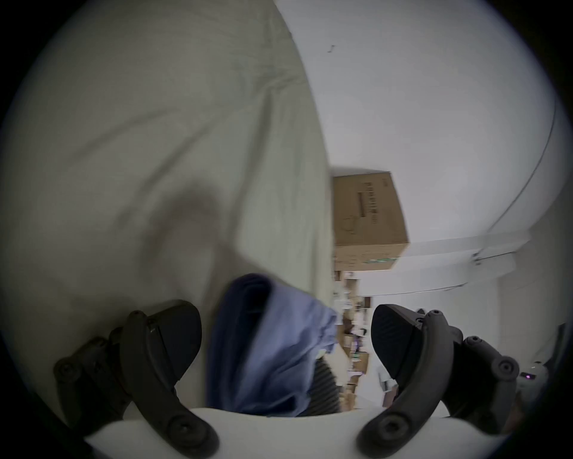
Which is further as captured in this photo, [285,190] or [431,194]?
[431,194]

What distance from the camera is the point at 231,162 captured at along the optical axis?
132mm

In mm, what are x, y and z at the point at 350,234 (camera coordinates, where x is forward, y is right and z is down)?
(1002, 394, 23)

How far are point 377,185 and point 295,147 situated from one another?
1028 mm

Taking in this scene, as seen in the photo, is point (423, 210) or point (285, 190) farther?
point (423, 210)

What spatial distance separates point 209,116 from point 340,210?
3.579 feet

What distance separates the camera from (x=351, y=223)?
3.390 ft

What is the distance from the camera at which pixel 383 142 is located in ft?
3.04

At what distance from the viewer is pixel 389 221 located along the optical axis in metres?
0.95

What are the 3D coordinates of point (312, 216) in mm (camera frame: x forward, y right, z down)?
(447, 69, -36)

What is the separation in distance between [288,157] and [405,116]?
39.93 inches

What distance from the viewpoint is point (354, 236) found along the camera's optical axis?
986 mm

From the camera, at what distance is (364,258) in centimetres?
109.2

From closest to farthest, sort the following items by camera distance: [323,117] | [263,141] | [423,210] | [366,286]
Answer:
[263,141] < [323,117] < [423,210] < [366,286]

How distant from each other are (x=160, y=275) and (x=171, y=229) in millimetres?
26

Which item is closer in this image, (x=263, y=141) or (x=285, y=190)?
(x=263, y=141)

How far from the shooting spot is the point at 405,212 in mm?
1508

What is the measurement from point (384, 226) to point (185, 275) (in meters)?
1.09

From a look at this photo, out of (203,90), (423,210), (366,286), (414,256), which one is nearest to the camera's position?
(203,90)

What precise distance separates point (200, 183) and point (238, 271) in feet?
0.24

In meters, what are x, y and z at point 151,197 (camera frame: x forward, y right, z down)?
(0.068, -0.069, -0.017)

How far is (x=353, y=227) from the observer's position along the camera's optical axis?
101.9cm

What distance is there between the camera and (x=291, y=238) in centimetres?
27.3
